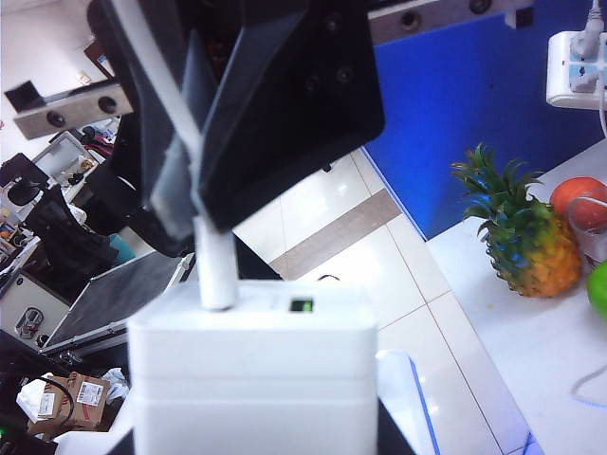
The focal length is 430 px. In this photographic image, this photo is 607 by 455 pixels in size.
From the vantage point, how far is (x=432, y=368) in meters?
1.446

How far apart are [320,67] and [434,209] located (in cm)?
65.5

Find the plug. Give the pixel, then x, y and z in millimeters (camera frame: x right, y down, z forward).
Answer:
[216, 270], at (-18, 9, 83)

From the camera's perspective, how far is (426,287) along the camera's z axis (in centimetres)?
170.7

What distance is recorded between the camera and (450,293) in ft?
5.282

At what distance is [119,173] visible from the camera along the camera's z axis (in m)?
0.420

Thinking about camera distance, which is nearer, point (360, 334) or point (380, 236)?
point (360, 334)

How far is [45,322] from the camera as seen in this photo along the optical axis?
8.566 ft

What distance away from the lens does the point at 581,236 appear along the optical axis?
53.5cm

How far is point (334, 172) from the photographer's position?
9.417 ft

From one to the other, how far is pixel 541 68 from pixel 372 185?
6.069ft

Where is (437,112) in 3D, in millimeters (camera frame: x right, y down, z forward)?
(191, -169, 642)

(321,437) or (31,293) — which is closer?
(321,437)

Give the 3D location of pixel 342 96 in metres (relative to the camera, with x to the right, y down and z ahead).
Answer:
(0.010, -0.038, 0.125)

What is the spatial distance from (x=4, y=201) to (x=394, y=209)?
2475mm

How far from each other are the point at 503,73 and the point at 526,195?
195 mm

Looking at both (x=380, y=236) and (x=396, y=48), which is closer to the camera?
(x=396, y=48)

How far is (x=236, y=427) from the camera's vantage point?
80 mm
